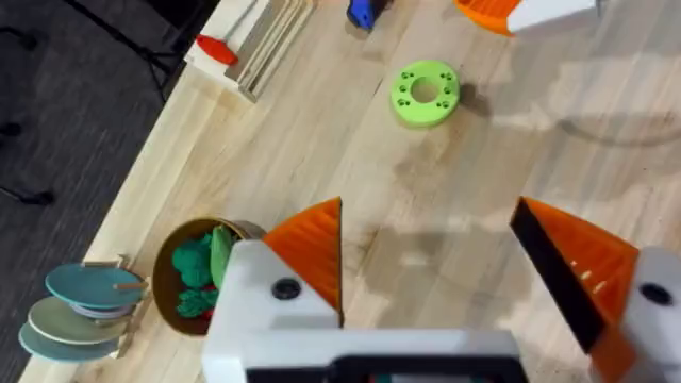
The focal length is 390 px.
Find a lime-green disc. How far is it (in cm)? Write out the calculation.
Pixel: (421, 112)
Edge pixels: (391, 94), (459, 94)
Size in pixels = 459 - 391 = 68 px
Physical size ≈ 8.7 cm
Distance = focal length · physical size / size in pixels = 390 · 8.7 / 68 = 49.9 cm
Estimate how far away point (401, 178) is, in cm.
51.3
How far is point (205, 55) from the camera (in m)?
0.561
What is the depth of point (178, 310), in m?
0.470
